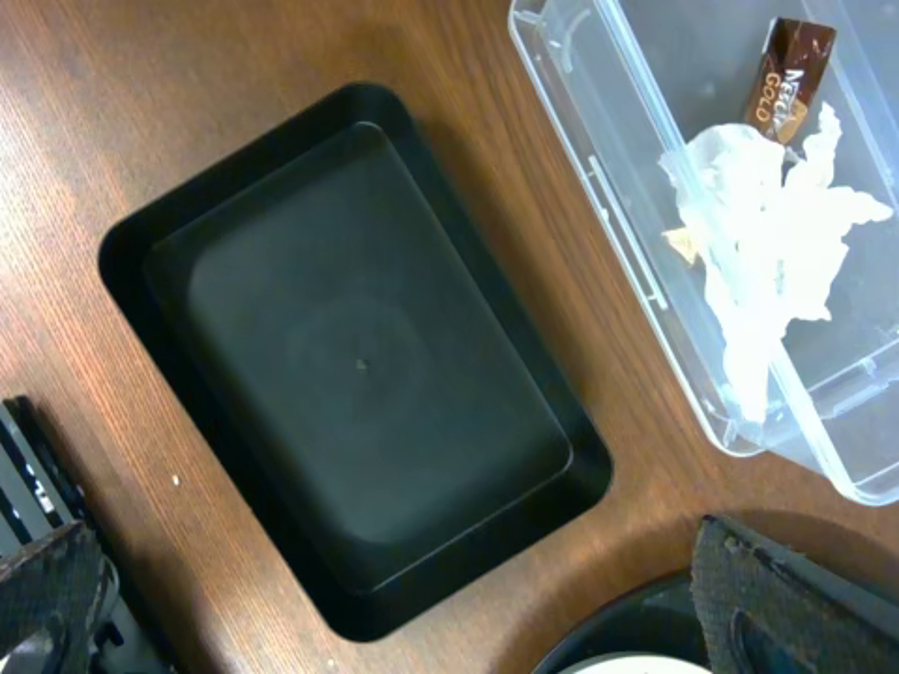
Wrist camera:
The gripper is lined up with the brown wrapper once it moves 0.233 m to the right and 0.070 m up.
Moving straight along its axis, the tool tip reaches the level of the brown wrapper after 0.324 m.
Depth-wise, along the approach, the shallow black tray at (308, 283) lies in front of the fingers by 0.269 m.
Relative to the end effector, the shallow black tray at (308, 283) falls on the left.
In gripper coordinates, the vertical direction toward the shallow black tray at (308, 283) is down.
